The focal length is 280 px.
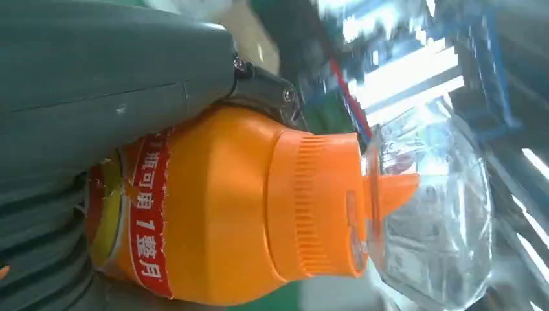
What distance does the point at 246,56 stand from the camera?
617 mm
